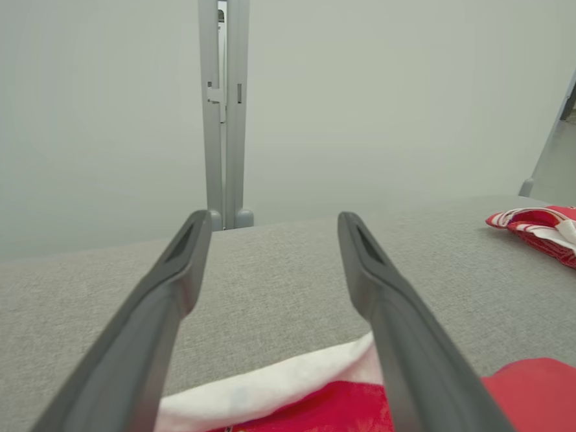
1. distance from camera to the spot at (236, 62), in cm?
54.6 centimeters
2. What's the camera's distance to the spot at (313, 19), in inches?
22.0 inches
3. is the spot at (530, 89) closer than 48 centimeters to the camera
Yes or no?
No
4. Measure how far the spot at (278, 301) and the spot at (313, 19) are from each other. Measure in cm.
51.8 centimeters
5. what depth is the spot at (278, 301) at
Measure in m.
0.273 meters
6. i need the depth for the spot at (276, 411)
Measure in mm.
153 millimeters
